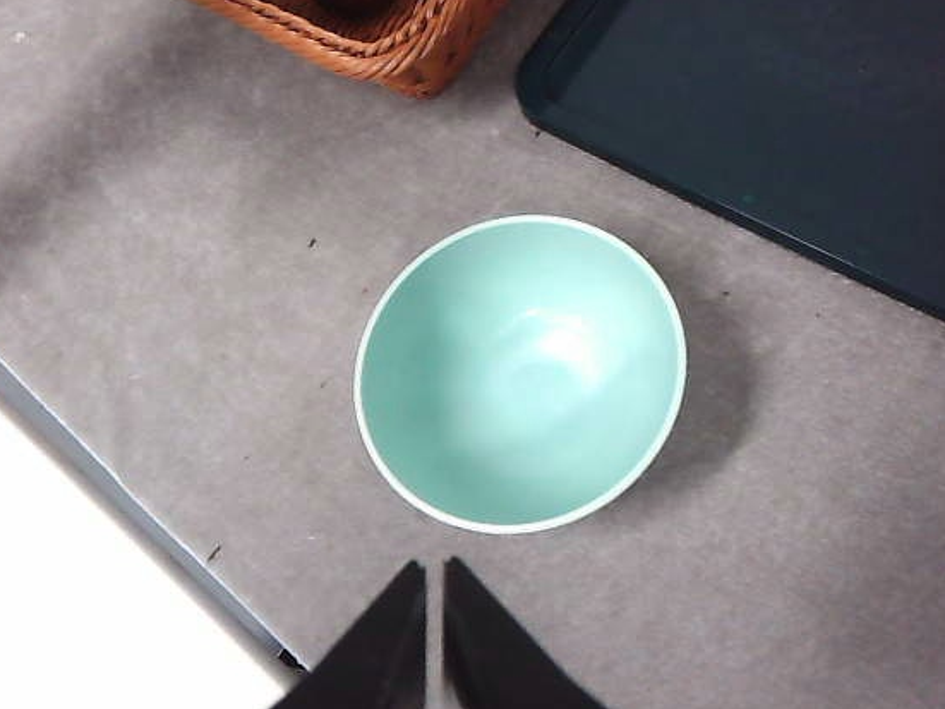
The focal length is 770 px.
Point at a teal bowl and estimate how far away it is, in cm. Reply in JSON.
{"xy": [520, 371], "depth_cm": 33.2}
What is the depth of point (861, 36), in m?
0.324
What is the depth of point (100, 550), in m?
0.379
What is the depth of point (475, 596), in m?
0.106
